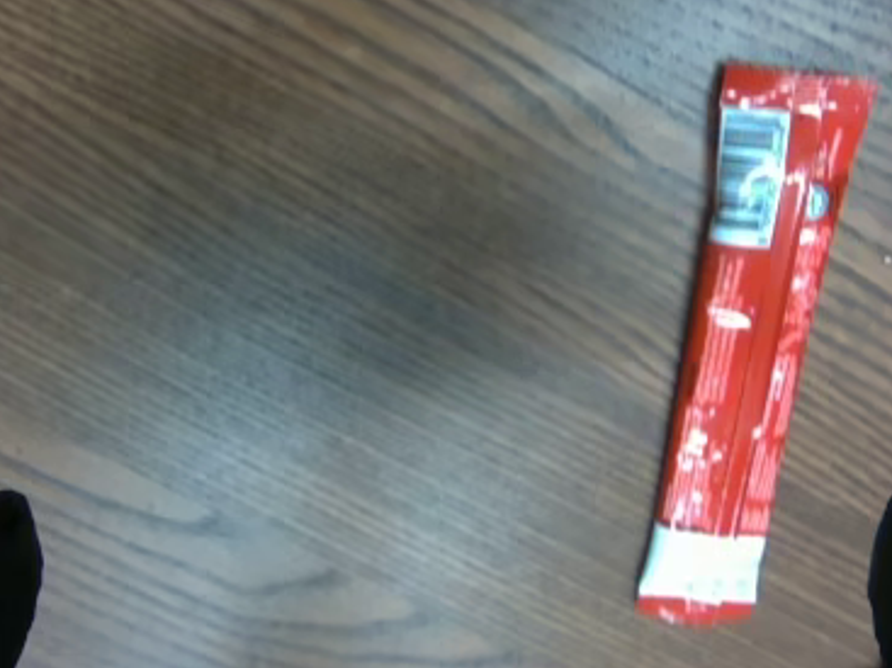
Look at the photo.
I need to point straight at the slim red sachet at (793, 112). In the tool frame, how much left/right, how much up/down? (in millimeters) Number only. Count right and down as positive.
(84, -21)
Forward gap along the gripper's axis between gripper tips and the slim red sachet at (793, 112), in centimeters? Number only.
11.3
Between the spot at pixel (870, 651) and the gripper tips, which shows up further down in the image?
the spot at pixel (870, 651)
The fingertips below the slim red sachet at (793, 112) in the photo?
yes
